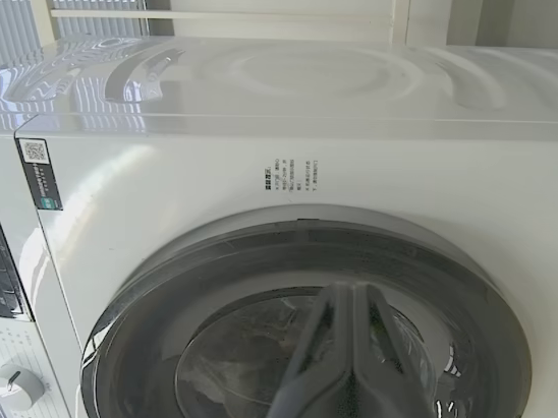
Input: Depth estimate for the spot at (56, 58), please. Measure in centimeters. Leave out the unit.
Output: 60.7
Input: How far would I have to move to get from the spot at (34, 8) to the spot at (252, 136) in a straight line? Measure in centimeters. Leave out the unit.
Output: 80.6
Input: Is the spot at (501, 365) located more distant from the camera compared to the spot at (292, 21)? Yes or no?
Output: No.
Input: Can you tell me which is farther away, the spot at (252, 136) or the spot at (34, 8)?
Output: spot at (34, 8)
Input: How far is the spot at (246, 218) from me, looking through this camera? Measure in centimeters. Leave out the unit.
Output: 42.7
